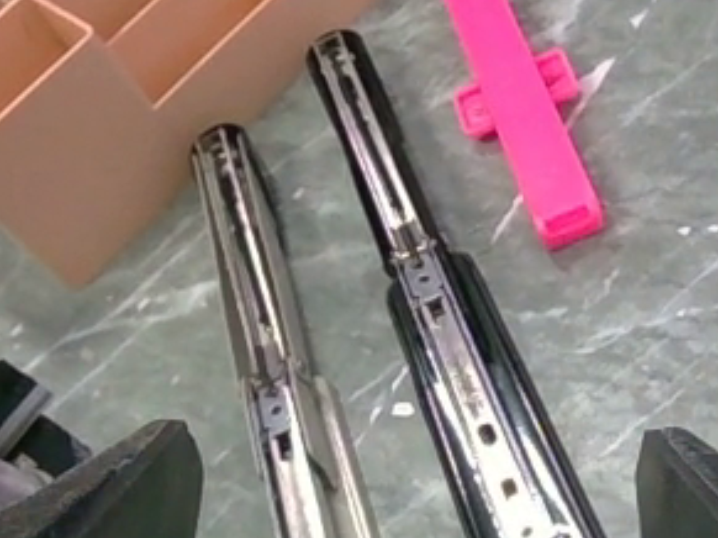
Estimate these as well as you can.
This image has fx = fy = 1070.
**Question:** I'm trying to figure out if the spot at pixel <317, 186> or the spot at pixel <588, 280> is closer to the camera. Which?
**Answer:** Looks like the spot at pixel <588, 280>.

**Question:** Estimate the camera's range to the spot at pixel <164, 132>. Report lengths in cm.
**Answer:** 49.1cm, roughly.

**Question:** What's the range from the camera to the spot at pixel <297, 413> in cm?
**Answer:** 37.8cm, roughly.

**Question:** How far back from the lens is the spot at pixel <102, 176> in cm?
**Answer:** Around 48.1cm.

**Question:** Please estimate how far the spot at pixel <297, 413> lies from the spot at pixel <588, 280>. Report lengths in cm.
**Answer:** Roughly 11.6cm.

